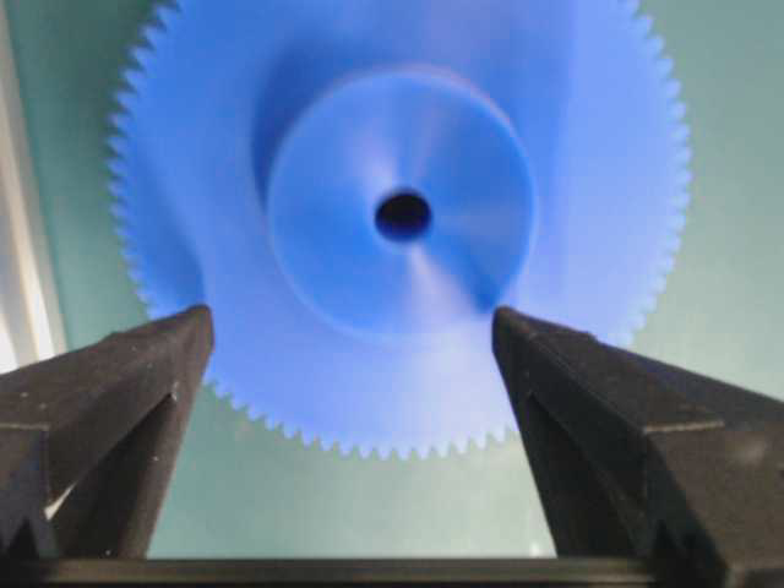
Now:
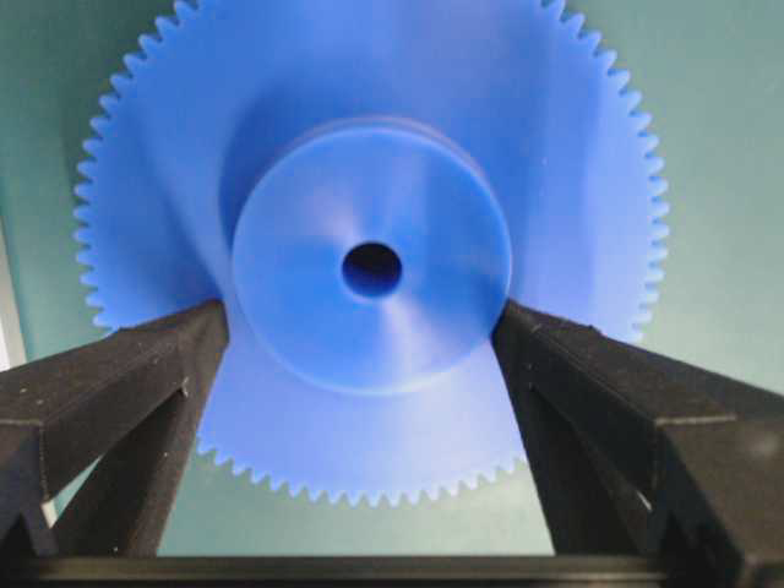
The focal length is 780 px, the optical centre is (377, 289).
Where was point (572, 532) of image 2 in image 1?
on the gripper
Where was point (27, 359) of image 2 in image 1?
[65, 333]
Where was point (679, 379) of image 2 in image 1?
on the gripper
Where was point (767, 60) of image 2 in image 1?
out of view
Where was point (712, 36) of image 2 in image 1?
out of view
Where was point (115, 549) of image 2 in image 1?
on the gripper
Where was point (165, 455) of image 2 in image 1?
moved
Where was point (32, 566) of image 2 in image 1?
on the gripper
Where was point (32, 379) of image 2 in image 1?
on the gripper
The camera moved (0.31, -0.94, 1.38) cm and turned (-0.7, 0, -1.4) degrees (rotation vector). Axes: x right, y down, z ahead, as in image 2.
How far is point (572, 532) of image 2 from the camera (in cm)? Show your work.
Match in image 1: it moves with the camera, so can't triangulate
Depth by eye ≈ 13.0 cm
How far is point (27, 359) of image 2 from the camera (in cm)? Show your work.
Match in image 1: (65, 333)
Lens distortion: small
Without the rotation = (65, 333) rotated by (0.7, 0, 1.4) degrees = (64, 316)
Disparity in y = 316 − 359 = -43 px
Pixels from centre = 316 − 289 = 27 px
Depth = (focal length × move down − pixels from centre × move ahead) ÷ disparity = (780 × (-0.94) − 27 × 1.38) ÷ (-43) = (-733.2 − 37.26) ÷ (-43) = -770.46 ÷ (-43) = 17.9 cm
